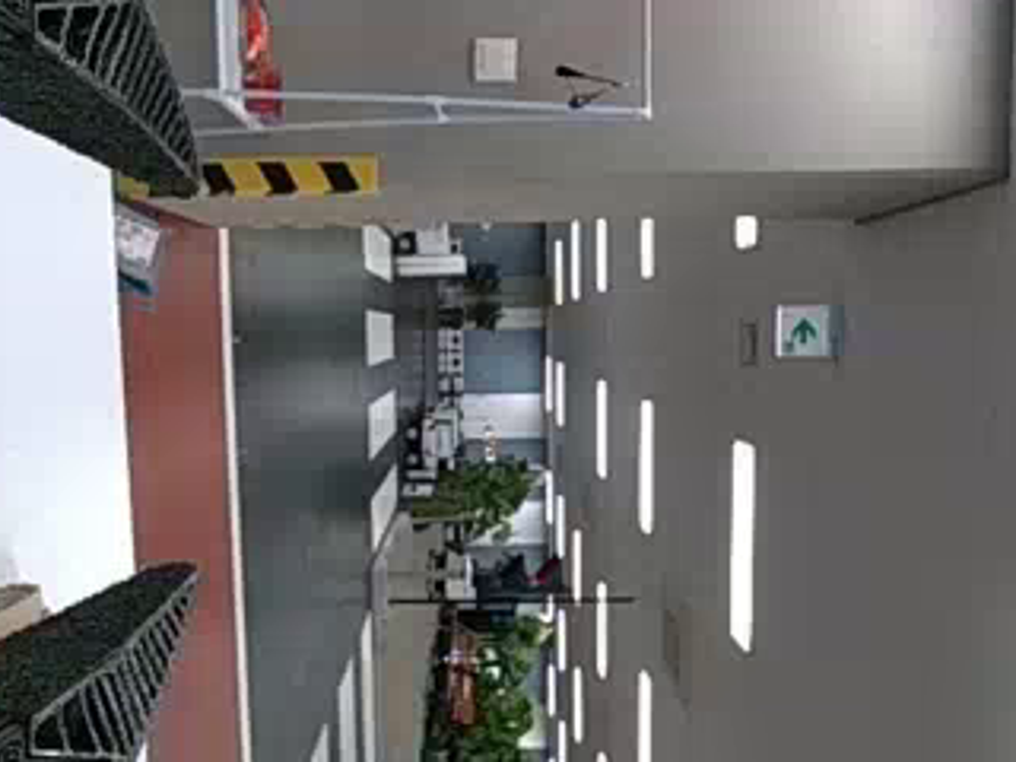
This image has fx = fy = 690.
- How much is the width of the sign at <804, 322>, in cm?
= 27.4
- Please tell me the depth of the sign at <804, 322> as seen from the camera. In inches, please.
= 117.8
